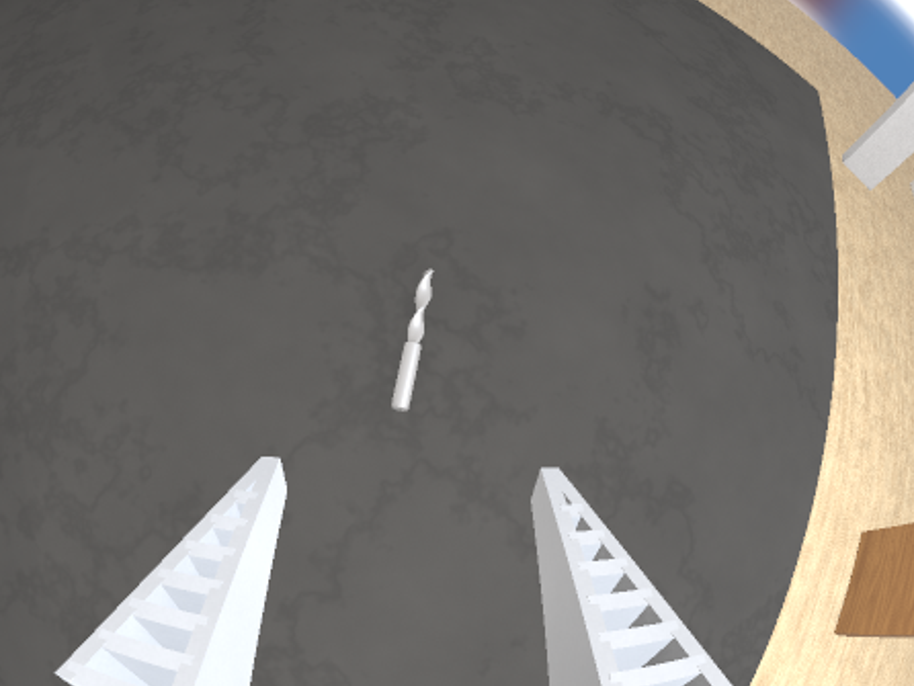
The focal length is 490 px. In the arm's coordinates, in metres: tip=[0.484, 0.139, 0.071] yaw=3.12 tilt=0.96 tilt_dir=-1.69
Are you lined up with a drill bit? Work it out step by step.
Drill bit: pixel (412, 347)
Spot straight below the gripper: (378, 498)
Offset right in the picture ~ 0.012 m
Offset up in the picture ~ 0.068 m
Picture right, in the arm's axes = (cos(yaw), sin(yaw)) = (cos(3.12), sin(3.12)) = (-1.000, 0.022)
Picture up, in the arm's axes = (-sin(yaw), cos(yaw)) = (-0.022, -1.000)
Move = offset right * picture right + offset up * picture up = 0.012 * (-1.000, 0.022) + 0.068 * (-0.022, -1.000) = (-0.013, -0.068) m
Target = tip + move = (0.484, 0.139) + (-0.013, -0.068) = (0.471, 0.071) m
Length of the move = sqrt((-0.013)**2 + (-0.068)**2) = 0.069 m
Lined up (within 0.02 m)? 0.069 >= 0.02, so no
